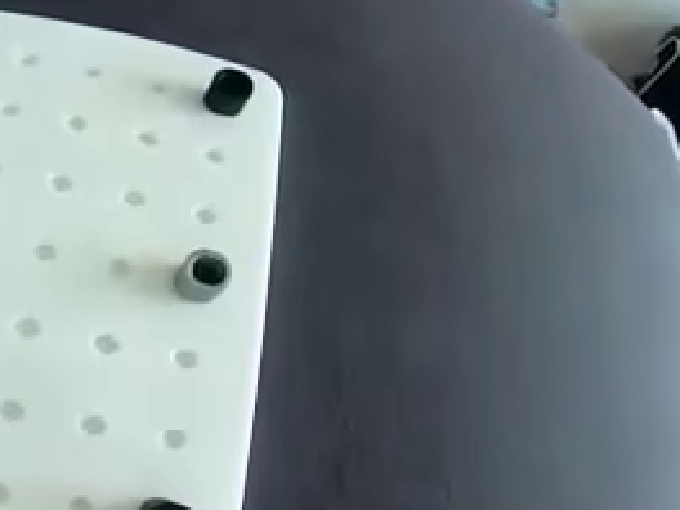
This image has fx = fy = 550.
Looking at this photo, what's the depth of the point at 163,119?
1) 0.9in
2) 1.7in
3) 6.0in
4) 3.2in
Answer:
3
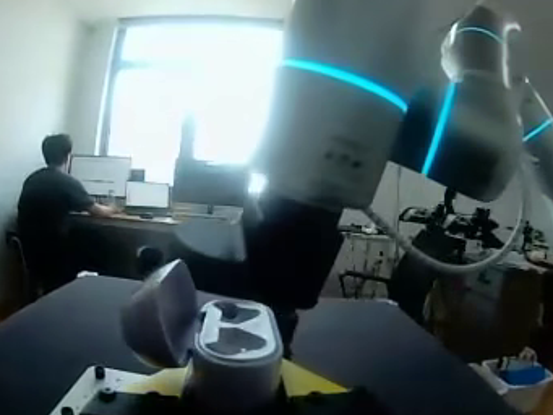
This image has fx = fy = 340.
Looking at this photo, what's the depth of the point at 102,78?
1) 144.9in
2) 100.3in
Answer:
2
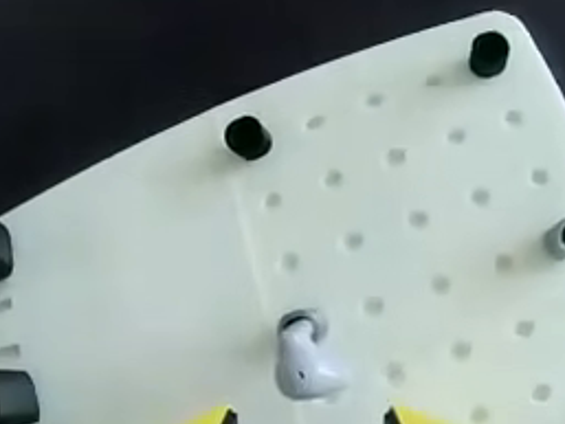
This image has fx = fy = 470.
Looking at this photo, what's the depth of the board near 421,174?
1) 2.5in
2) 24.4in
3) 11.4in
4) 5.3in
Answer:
4
